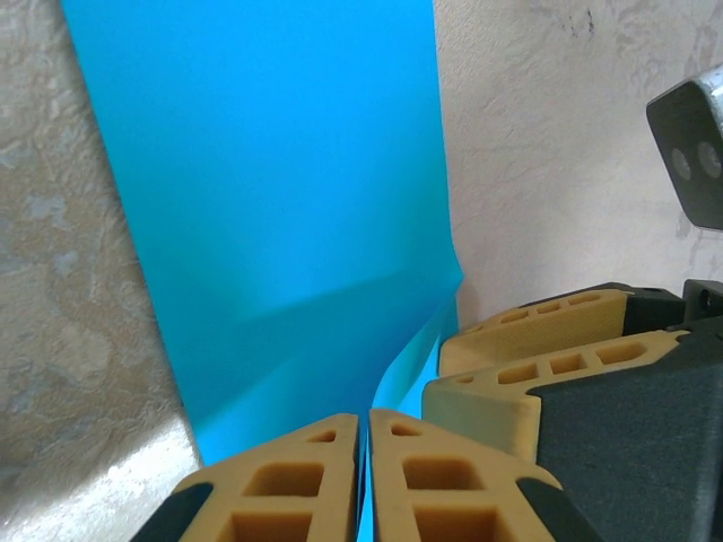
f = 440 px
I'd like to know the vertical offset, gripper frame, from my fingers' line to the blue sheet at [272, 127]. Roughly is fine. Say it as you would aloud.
Up: six centimetres.

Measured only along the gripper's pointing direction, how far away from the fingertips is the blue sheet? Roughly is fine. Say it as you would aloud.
Four centimetres.

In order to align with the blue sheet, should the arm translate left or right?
Left.

